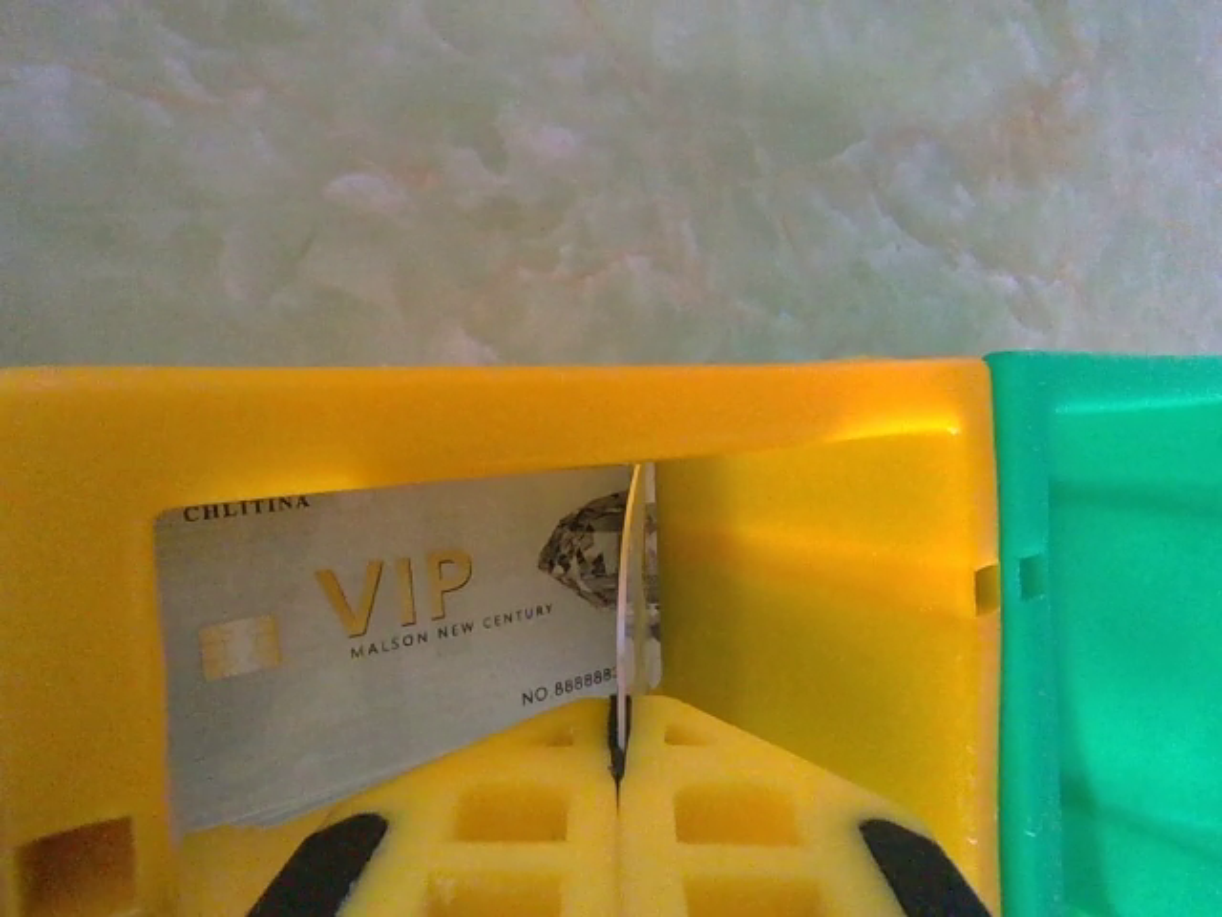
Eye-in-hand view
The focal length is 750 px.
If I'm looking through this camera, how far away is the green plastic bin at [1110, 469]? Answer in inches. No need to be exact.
8 inches.
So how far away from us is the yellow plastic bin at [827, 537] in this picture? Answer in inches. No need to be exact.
5 inches.
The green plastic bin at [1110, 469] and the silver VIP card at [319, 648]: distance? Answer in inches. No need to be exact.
8 inches.
